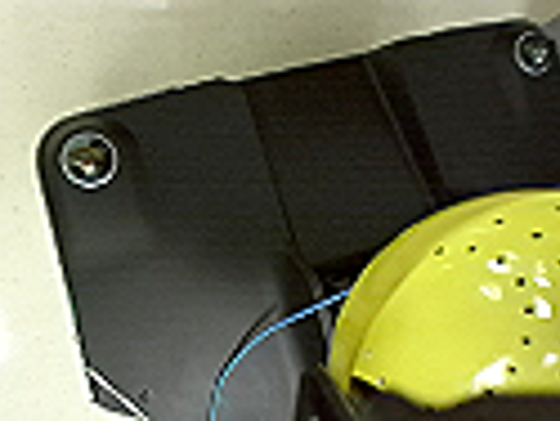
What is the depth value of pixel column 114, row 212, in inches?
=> 15.7 inches
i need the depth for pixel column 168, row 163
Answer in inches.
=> 16.4 inches
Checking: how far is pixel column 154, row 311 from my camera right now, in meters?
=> 0.393 meters
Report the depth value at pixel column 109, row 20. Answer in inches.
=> 27.3 inches
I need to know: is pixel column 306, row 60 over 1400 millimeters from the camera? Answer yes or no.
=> No
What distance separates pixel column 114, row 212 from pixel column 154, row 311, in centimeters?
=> 10.7 centimeters
